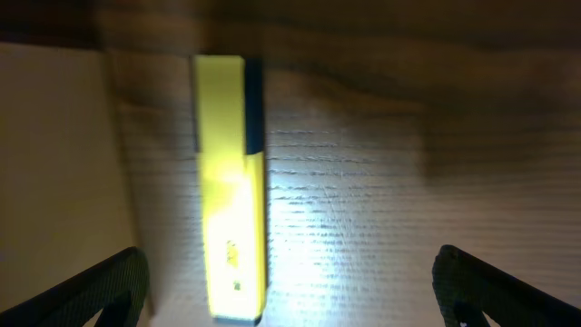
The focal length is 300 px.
Input: What's the camera's distance to the spot at pixel (424, 56)? Use inches. Digits only.
Output: 4.0
Input: How far into the scene is the spot at pixel (535, 51), counting from the camera? Use inches. Digits only.
Output: 3.9
Input: How far from the camera would you say the spot at pixel (287, 143) is? Use inches. Digits only.
Output: 4.6
Input: Do you think the spot at pixel (284, 200) or the spot at pixel (342, 25) is closer to the camera?
Output: spot at pixel (342, 25)
Input: So how far away from us is the spot at pixel (155, 111) in this picture? Use inches. Digits only.
Output: 4.6
Input: How far away does the spot at pixel (282, 107) sit from the point where this was shot? Use inches. Digits only.
Output: 4.4
Input: Using depth, how far is the spot at pixel (284, 200) from the spot at pixel (287, 143)? Use inches. Digits only.
Output: 1.0
